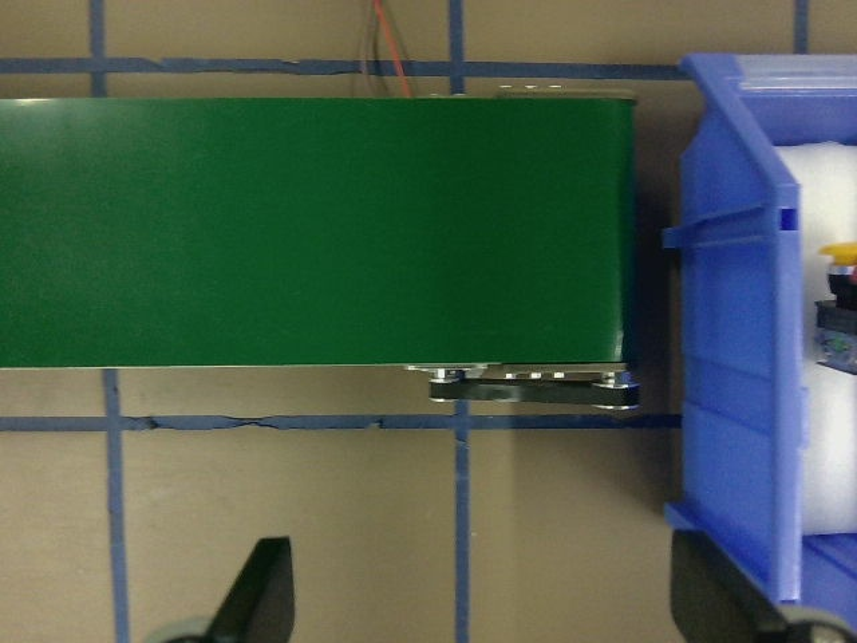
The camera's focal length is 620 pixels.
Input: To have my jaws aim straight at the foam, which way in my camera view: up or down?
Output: Up
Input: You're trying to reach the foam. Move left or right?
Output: Right
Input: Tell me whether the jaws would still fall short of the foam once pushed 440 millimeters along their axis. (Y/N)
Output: N
